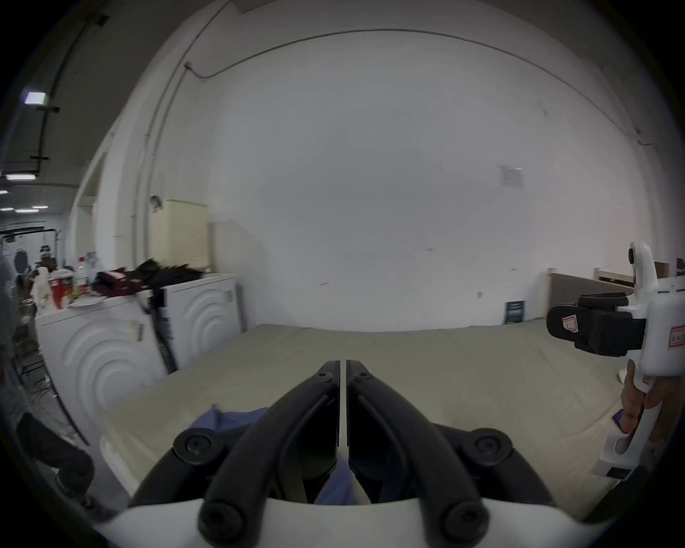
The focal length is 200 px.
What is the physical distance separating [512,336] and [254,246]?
1709mm

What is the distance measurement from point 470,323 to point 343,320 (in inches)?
32.29

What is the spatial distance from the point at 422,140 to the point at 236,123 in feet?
4.883

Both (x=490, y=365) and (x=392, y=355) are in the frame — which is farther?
(x=392, y=355)

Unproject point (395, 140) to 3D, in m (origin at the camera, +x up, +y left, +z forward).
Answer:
(0.850, -0.333, 1.068)

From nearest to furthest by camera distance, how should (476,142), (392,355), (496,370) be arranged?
1. (496,370)
2. (392,355)
3. (476,142)

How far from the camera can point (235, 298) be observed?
4.035ft

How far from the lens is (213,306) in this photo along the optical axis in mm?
1006

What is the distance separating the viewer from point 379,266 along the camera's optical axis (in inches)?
46.31

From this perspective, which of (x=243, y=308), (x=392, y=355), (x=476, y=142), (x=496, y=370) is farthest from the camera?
(x=243, y=308)

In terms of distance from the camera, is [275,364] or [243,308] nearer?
[275,364]

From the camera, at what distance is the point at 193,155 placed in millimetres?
1362

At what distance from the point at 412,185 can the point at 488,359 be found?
39.59 inches

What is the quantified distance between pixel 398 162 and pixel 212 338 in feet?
4.948

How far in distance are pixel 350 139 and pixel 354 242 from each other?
683 mm

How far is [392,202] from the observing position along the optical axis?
1.122 metres

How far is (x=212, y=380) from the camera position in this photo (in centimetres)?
60.1

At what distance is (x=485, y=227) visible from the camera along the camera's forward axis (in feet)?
3.379

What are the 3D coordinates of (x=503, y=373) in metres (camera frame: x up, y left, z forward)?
(-0.374, -0.610, 0.548)

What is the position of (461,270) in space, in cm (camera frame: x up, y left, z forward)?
(2.4, -71.3, 108.9)

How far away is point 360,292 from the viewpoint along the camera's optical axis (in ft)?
3.976

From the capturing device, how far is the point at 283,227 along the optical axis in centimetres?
126.4

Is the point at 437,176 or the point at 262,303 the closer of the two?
the point at 437,176
